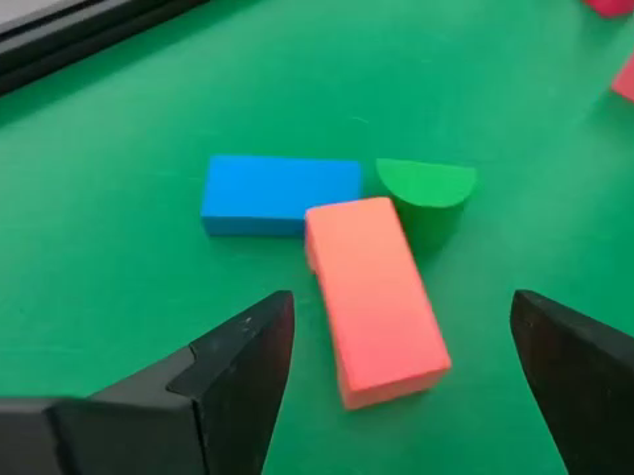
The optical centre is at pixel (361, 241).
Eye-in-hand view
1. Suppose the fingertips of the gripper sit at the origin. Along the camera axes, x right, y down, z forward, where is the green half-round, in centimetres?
[1.4, -3.8, 4.5]
